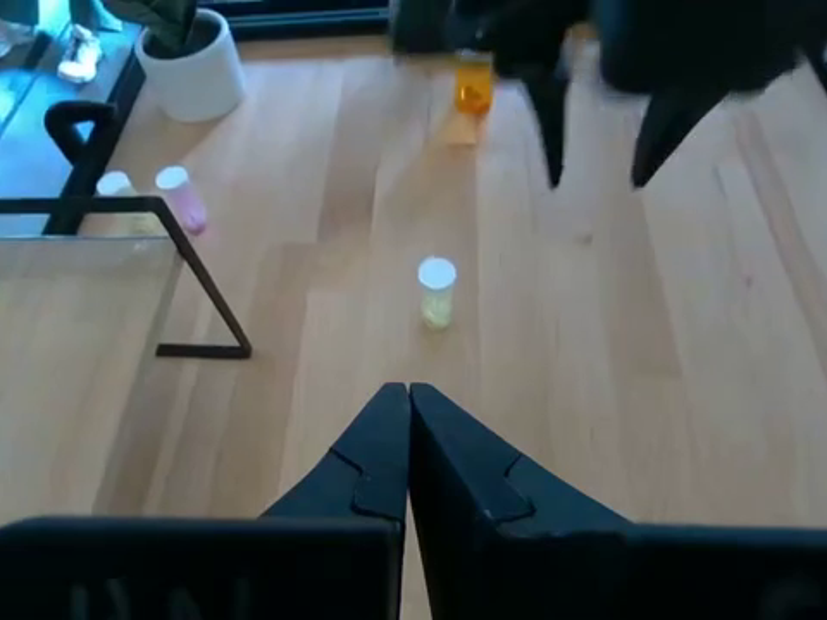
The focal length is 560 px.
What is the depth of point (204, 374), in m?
0.45
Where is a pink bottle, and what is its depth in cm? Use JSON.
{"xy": [173, 179], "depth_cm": 47.6}
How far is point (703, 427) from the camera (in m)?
0.38
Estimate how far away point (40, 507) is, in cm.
25.0
